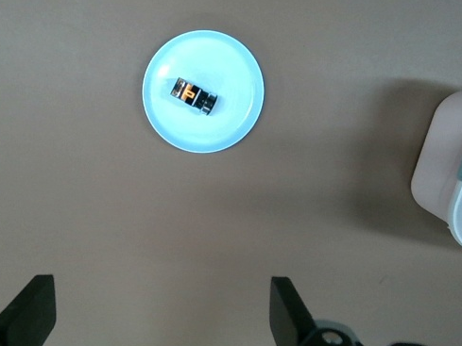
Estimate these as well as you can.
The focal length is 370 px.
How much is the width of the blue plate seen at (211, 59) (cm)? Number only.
18.6

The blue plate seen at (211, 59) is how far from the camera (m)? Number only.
0.564

